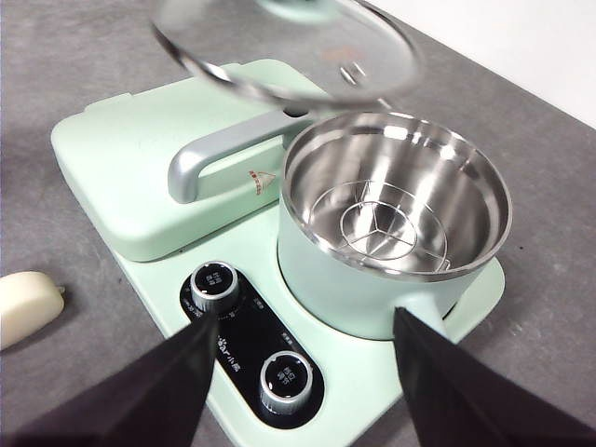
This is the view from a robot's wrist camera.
Of the surface at (129, 257) and the steamer at (336, 297), the shallower in depth is the steamer at (336, 297).
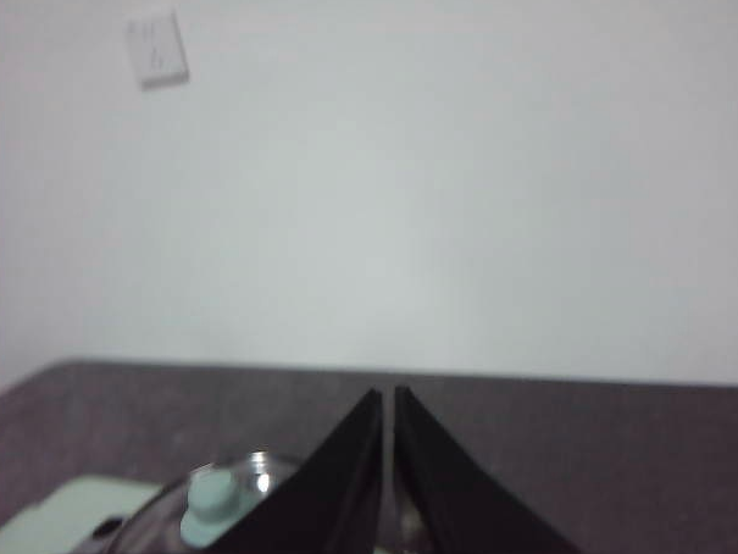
Of the lid knob at (211, 503) and the surface at (422, 303), the shallower in depth is the lid knob at (211, 503).
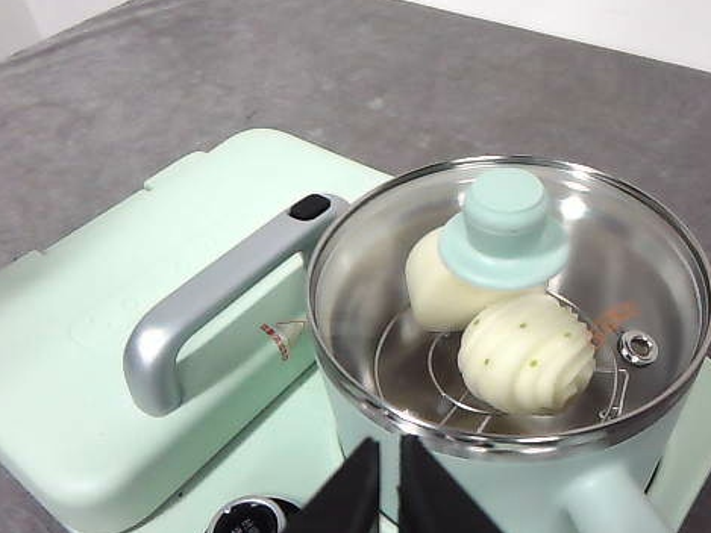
Of the surface at (284, 153) and the smooth bun at (435, 280), the shallower in depth is the smooth bun at (435, 280).
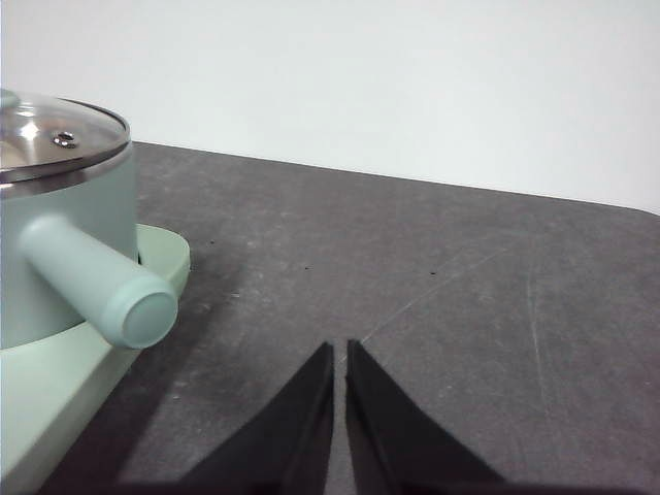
Of the small steamer at (57, 242) and the surface at (282, 74), the shallower in depth is the small steamer at (57, 242).
